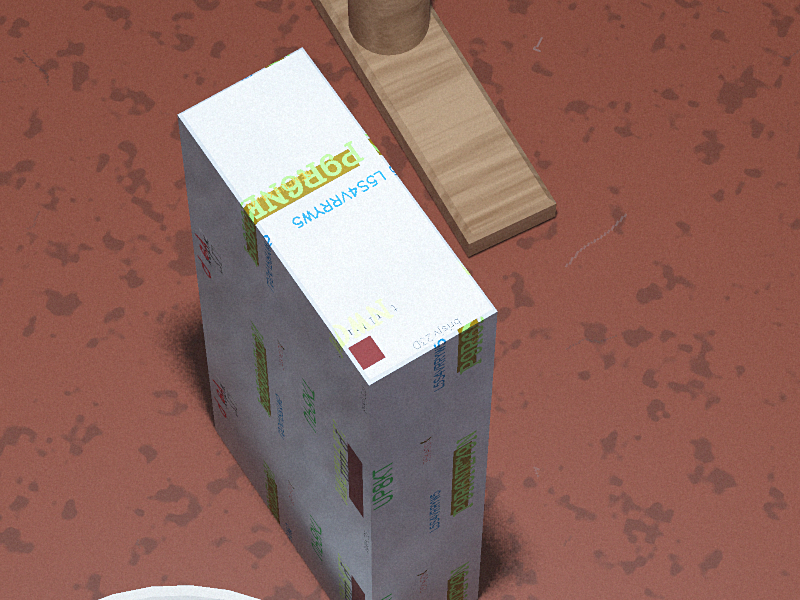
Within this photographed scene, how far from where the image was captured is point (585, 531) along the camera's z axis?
0.876 m

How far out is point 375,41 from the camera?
0.930m

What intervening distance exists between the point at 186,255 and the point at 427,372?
22.0 cm

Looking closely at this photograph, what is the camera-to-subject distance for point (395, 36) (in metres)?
0.926

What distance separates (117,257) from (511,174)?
0.399 ft

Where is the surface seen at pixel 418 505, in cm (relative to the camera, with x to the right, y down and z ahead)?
(0.5, 5.3, 77.7)

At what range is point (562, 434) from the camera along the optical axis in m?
0.890

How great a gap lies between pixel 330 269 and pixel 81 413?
0.665 ft

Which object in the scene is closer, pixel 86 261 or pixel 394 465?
pixel 394 465

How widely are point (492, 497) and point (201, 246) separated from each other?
145 mm

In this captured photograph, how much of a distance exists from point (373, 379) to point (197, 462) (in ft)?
0.649

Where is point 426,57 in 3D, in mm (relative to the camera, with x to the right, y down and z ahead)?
(8, -75, 935)

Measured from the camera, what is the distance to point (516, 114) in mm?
940

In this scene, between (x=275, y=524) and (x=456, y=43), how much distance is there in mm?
172

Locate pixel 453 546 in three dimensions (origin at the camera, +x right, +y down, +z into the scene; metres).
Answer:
(0.014, 0.066, 0.818)

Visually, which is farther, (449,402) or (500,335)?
(500,335)

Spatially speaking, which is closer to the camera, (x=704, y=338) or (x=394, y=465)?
(x=394, y=465)

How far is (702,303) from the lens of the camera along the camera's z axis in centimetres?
91.0

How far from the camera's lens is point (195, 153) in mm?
734

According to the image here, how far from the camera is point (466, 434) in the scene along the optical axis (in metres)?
0.757

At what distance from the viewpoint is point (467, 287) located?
708 millimetres
